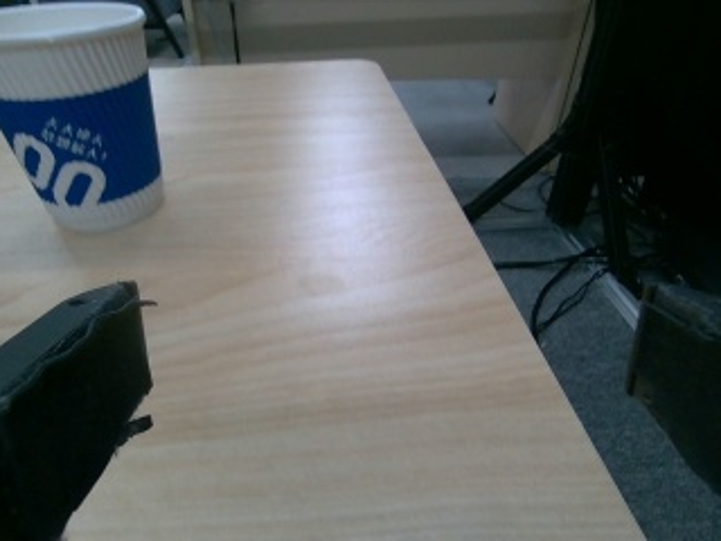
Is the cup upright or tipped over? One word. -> Upright
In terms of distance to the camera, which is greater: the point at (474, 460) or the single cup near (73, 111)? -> The single cup near (73, 111)
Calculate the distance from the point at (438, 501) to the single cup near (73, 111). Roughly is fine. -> 0.20 m
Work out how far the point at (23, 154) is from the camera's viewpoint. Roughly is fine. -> 0.21 m
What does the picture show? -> A light wooden table with a paper cup at its left side, seen between two dark gripper fingers, with black cables on a grey carpet beyond.
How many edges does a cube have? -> A cube has 12 edges.
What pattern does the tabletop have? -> It has a pale wood-grain pattern.
